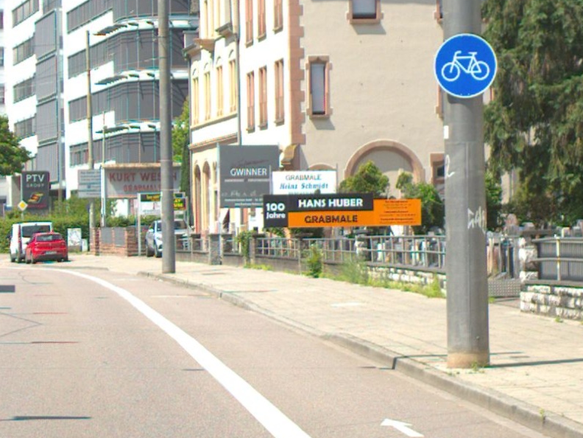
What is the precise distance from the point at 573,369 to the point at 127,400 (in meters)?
4.81

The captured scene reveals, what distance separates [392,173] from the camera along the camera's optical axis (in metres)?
77.6

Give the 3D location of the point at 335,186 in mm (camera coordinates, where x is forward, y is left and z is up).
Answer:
(78997, -1363, 994)

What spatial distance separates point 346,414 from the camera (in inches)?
803

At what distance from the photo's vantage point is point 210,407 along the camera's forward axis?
827 inches

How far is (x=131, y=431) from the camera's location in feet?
60.7

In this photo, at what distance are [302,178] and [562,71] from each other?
3028 cm

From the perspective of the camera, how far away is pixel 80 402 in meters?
21.3

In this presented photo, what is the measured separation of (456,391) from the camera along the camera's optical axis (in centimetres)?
2332

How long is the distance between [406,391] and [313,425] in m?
3.83

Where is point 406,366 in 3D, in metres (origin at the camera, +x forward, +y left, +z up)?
(26.78, -1.22, -1.54)

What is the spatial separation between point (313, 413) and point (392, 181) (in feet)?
188

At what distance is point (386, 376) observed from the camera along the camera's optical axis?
2543cm

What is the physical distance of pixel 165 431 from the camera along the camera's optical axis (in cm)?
1853

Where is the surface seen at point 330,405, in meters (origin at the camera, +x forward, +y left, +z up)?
(21.34, -0.33, -1.56)

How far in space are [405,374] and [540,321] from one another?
27.4 ft

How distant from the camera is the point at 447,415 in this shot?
20290mm
